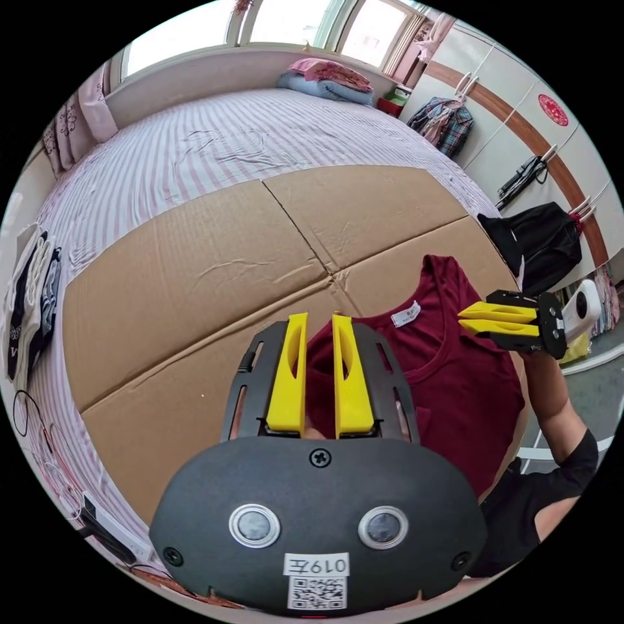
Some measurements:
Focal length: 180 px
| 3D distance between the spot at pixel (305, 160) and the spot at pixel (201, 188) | 33.5 cm. |
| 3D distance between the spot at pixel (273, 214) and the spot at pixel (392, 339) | 35.2 cm. |
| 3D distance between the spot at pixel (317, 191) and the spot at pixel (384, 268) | 26.1 cm. |
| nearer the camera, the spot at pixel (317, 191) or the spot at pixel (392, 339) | The spot at pixel (392, 339). |
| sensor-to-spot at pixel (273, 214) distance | 35.7 cm. |
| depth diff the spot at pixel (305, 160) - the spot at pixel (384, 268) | 9.4 cm. |
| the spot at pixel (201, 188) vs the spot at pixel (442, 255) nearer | The spot at pixel (201, 188). |
